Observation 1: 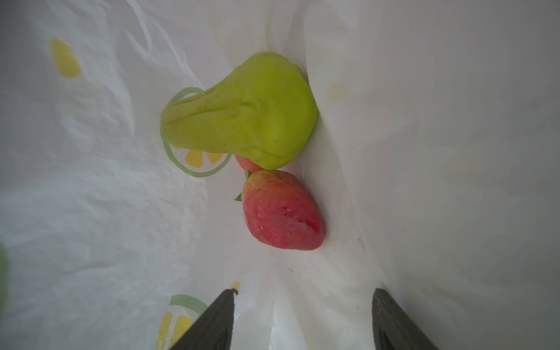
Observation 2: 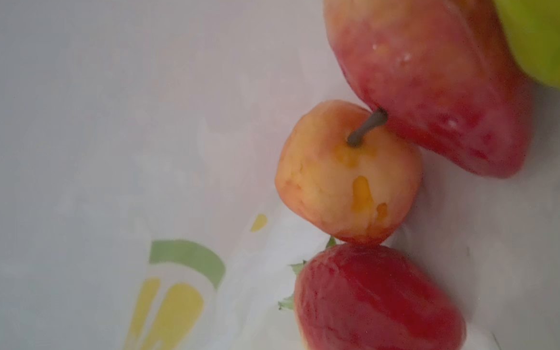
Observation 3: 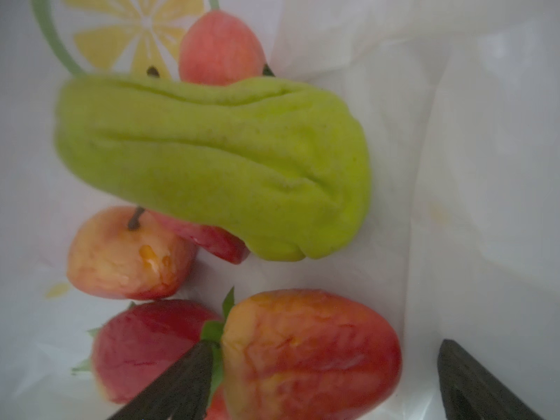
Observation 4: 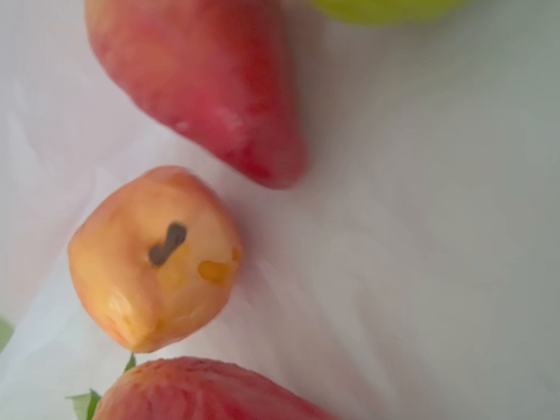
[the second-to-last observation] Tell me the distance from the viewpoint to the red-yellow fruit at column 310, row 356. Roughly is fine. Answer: ~8 centimeters.
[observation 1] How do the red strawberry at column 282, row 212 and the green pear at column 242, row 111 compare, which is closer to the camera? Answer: The green pear.
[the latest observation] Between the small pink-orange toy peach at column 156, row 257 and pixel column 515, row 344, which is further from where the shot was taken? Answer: The small pink-orange toy peach at column 156, row 257.
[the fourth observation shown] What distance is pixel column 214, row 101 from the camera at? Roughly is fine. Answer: ~8 centimeters.
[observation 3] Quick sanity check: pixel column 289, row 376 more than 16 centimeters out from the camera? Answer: No.
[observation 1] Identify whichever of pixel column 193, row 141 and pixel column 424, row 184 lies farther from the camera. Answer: Pixel column 193, row 141.
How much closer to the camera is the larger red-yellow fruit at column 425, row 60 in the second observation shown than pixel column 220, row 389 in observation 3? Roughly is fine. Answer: 3 centimeters.
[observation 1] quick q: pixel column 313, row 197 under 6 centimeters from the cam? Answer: No.
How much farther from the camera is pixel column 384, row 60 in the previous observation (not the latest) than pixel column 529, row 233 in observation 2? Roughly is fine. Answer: 2 centimeters.
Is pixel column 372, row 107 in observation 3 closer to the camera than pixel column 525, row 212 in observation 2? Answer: No.
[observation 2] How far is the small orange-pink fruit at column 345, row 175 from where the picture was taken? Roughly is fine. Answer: ~9 centimeters.
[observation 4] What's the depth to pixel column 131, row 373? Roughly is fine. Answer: ~9 centimeters.
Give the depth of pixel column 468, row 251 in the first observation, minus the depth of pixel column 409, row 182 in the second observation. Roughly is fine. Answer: -3 centimeters.
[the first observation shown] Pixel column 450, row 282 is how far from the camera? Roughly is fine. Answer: ~7 centimeters.
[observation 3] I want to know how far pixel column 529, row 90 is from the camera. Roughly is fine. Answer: ~7 centimeters.
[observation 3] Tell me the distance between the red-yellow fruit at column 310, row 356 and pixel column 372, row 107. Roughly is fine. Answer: ~10 centimeters.
